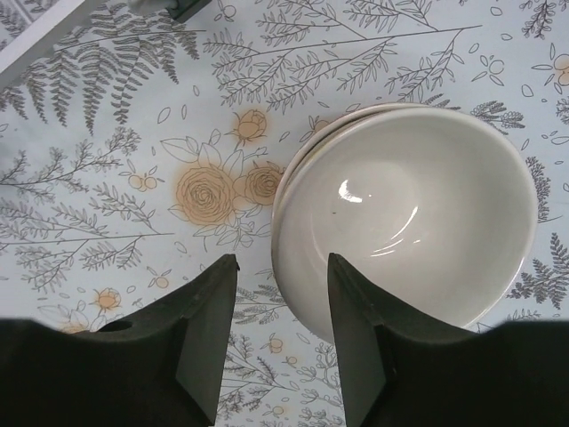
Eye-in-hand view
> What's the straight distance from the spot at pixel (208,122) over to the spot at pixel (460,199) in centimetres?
15.3 cm.
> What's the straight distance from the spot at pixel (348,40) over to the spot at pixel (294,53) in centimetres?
3.2 cm.
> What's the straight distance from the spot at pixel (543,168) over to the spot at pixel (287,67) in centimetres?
17.3 cm.
